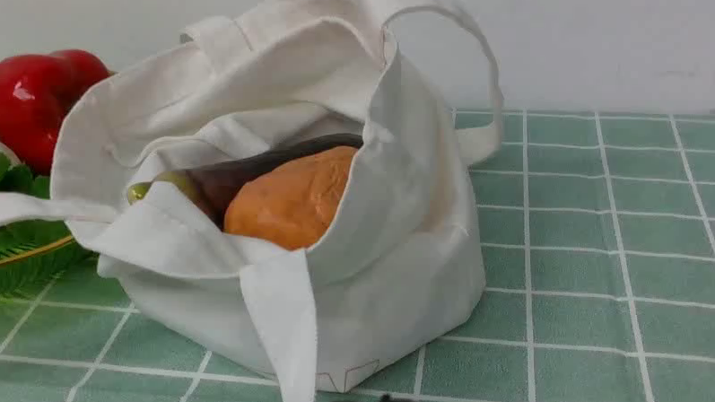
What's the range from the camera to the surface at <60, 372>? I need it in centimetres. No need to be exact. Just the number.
33
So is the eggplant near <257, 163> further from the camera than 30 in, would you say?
nope
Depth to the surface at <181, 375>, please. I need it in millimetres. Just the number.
335
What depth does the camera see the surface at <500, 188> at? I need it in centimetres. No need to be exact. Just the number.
46
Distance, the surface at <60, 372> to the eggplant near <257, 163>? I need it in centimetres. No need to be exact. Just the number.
13
